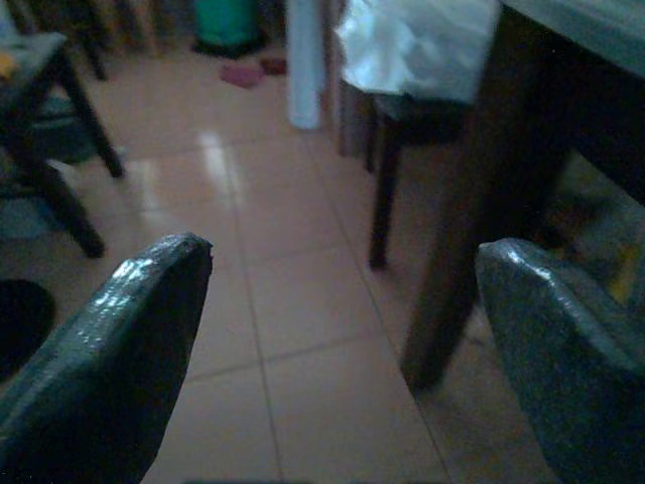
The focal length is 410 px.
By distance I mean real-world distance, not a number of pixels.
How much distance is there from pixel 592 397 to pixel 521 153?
0.349 meters

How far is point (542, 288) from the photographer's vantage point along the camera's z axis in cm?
7.4

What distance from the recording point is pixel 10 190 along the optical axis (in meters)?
0.908

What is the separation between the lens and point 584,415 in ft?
0.209

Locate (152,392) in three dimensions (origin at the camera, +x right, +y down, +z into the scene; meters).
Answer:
(-0.030, 0.027, 0.071)

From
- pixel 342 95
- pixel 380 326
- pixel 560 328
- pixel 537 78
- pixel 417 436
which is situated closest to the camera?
pixel 560 328

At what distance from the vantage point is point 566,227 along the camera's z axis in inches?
35.49

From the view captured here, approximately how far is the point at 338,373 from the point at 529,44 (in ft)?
2.279

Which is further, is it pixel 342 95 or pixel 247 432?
pixel 342 95

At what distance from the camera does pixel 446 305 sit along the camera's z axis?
56.8cm

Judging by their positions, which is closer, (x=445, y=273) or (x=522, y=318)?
(x=522, y=318)

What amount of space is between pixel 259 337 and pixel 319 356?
141 mm

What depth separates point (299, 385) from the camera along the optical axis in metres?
0.827

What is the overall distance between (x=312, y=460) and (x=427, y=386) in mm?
259

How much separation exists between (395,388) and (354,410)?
9.5cm

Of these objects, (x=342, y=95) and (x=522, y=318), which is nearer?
(x=522, y=318)

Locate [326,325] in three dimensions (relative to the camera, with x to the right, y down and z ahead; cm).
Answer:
(0.2, 19.3, 91.3)

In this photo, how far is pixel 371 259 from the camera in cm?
99.9

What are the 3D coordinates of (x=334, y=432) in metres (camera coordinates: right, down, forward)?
(0.017, 0.364, 0.767)

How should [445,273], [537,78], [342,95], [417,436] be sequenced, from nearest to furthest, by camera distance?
[537,78], [445,273], [417,436], [342,95]

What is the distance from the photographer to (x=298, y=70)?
4.272 ft

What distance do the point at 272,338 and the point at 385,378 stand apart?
256 mm

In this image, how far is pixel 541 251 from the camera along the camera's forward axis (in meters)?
0.085
